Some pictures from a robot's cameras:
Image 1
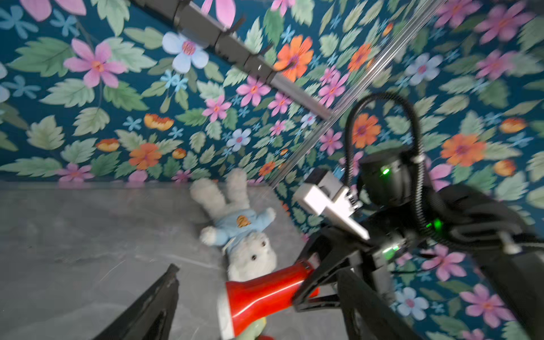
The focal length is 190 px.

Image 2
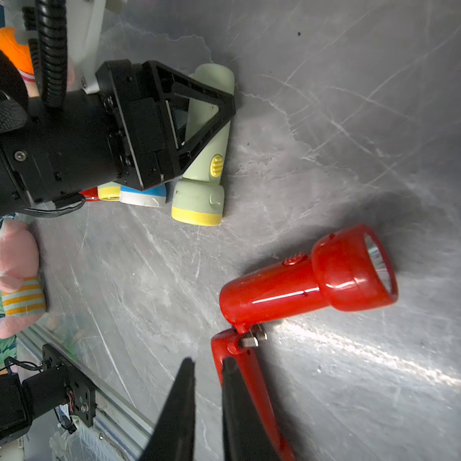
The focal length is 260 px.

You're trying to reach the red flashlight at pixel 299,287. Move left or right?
From the hand's current position, the red flashlight at pixel 299,287 is to the right.
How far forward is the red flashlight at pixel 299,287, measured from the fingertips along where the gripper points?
The axial distance from the jaws to the red flashlight at pixel 299,287 is 2.8 inches.
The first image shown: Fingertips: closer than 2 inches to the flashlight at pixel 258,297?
no
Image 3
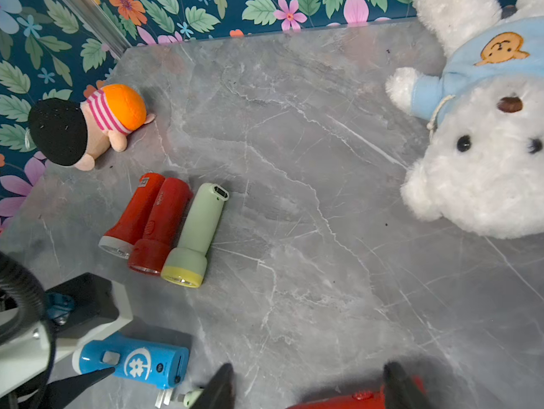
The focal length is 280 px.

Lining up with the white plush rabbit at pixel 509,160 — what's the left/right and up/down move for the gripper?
The horizontal and vertical correction to target the white plush rabbit at pixel 509,160 is 5.8 inches right and 1.2 inches up.
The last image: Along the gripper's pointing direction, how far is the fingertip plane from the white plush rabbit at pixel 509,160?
Depth-wise, along the approach, the white plush rabbit at pixel 509,160 lies in front of the fingers by 5.4 inches.
